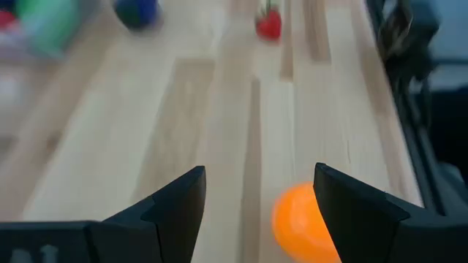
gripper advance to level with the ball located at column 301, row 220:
2.0 cm
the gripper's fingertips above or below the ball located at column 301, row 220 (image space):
above
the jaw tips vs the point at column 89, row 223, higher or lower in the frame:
higher
